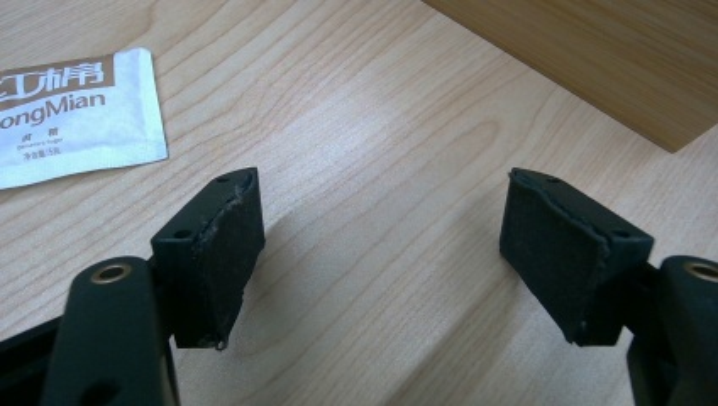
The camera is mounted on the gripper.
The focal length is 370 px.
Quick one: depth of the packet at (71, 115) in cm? Estimated at 11.2 cm.
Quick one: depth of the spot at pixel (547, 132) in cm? Estimated at 12.0 cm.
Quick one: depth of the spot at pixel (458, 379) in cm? Estimated at 8.8 cm.
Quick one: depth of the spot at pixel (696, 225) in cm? Estimated at 10.6 cm.
